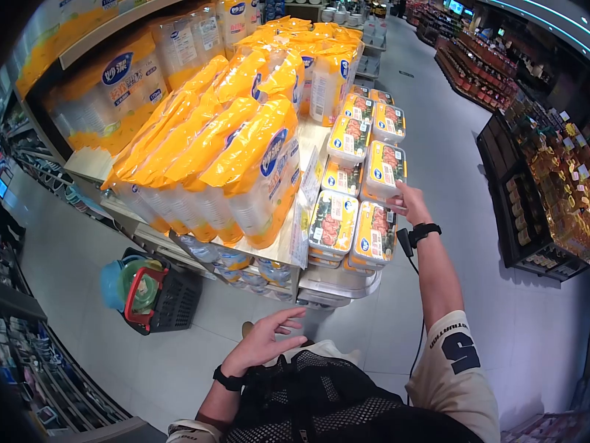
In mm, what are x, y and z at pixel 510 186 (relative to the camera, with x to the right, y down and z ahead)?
(2373, -393, 1636)

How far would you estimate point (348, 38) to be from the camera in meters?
0.634

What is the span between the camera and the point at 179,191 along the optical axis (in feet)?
1.316

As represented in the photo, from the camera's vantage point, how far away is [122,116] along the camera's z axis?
0.413m

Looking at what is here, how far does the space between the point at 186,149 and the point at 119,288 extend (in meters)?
0.786

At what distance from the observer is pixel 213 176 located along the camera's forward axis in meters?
0.342

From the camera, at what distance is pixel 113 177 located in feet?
1.115

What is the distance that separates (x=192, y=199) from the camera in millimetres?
428

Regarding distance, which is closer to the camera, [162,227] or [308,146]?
[162,227]

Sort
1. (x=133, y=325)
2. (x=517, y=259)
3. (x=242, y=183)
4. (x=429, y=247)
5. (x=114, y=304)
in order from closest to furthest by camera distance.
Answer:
(x=242, y=183) → (x=429, y=247) → (x=133, y=325) → (x=114, y=304) → (x=517, y=259)

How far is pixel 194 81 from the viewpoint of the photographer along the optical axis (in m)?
0.498

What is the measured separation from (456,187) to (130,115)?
2522 mm

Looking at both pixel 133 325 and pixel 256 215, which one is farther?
pixel 133 325

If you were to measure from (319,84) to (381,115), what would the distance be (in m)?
0.247

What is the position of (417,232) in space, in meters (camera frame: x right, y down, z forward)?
(0.271, 0.025, 0.451)

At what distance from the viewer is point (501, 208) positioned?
5.521 feet

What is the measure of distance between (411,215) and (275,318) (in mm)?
377

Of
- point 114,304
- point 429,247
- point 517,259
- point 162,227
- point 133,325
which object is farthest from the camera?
point 517,259

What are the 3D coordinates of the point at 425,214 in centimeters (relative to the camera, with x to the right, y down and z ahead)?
(29.3, -1.7, 45.1)

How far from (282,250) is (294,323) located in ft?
0.612

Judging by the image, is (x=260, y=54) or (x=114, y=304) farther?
(x=114, y=304)

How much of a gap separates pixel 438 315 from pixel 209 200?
19.35 inches

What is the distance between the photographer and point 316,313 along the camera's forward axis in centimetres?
127.3
